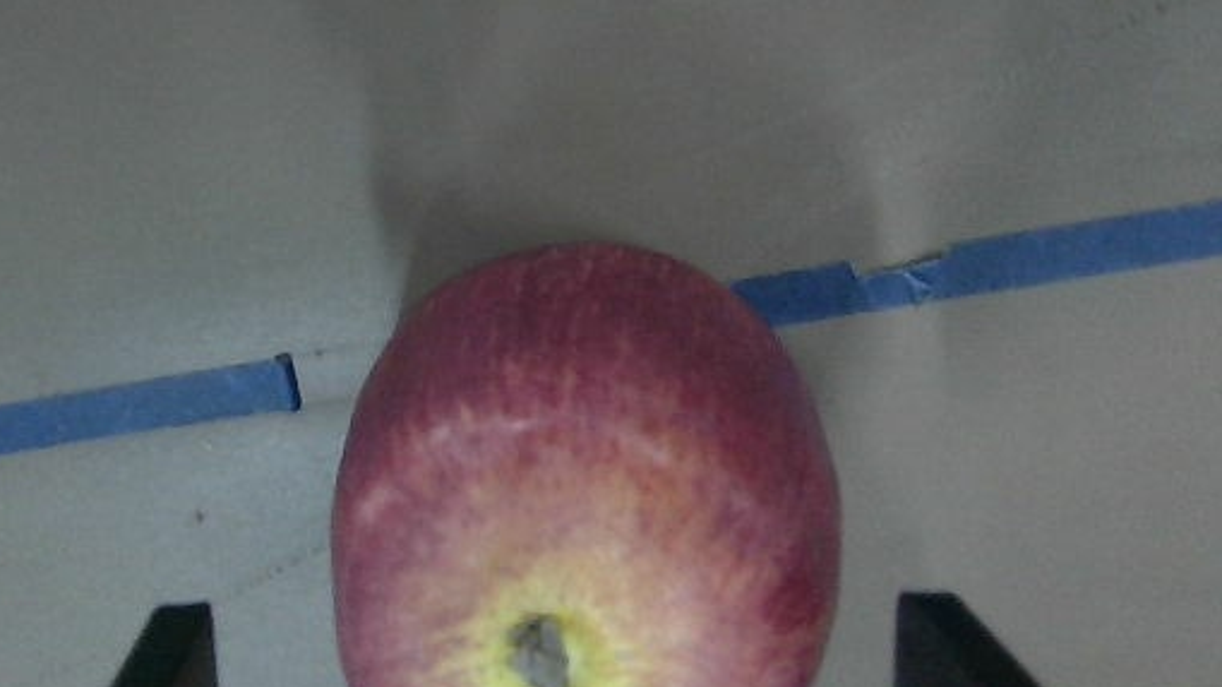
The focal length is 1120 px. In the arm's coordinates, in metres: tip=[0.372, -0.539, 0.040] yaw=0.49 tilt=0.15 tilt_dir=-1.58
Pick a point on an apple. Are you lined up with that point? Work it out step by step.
Apple: pixel (586, 498)
Going straight down, the gripper lands at: (548, 623)
Gap right in the picture ≈ 0.005 m
Gap up in the picture ≈ 0.030 m
Picture right, in the arm's axes = (cos(yaw), sin(yaw)) = (cos(0.49), sin(0.49)) = (0.882, 0.471)
Picture up, in the arm's axes = (-sin(yaw), cos(yaw)) = (-0.471, 0.882)
Move = gap right · picture right + gap up · picture up = 0.005 · (0.882, 0.471) + 0.030 · (-0.471, 0.882) = (-0.010, 0.029) m
Target = tip + move = (0.372, -0.539) + (-0.010, 0.029) = (0.362, -0.510) m
Distance to move = √((-0.010)² + 0.029²) = 0.031 m
Lined up (within 0.02 m)? 0.031 ≥ 0.02, so no
